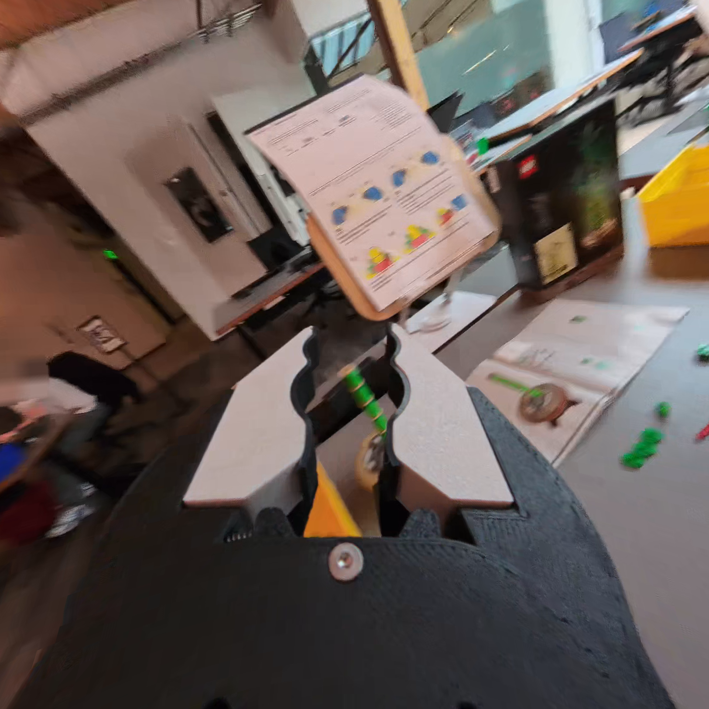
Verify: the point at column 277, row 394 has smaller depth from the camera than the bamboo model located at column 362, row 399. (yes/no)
Yes
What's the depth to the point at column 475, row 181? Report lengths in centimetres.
Roughly 57.0 cm.
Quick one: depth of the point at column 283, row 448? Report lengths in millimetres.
75 mm or so.
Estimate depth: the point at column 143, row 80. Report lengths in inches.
Estimated at 129.6 in.
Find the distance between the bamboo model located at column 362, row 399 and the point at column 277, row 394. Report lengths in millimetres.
Roughly 266 mm in a straight line.
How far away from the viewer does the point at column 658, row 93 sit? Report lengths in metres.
Looks like 3.167 m.
